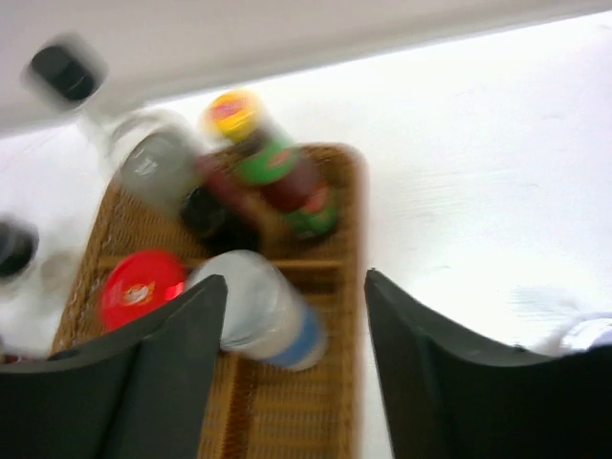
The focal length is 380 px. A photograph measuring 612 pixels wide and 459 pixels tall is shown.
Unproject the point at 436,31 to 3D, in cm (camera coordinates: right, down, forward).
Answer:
(17.2, -26.9, 49.6)

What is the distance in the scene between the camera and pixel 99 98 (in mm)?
218

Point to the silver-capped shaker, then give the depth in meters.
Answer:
(269, 312), 0.220 meters

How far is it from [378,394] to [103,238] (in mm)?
324

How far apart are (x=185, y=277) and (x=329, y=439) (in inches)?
7.21

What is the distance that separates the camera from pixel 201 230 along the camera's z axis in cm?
33.8

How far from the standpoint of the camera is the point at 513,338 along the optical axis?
321 millimetres

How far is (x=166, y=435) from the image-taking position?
0.280 feet

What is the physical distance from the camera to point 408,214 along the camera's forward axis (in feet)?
1.29

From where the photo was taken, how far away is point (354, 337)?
294mm

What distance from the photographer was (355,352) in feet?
0.95

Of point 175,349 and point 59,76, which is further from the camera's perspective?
point 59,76

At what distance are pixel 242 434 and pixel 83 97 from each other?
0.28 metres

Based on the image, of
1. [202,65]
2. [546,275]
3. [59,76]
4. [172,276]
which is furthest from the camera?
[202,65]

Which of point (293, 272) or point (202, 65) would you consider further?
point (202, 65)

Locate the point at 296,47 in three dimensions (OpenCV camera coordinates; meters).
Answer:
(-0.015, -0.260, 0.524)

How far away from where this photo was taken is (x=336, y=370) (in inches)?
13.21

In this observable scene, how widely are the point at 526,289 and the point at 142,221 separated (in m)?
0.42
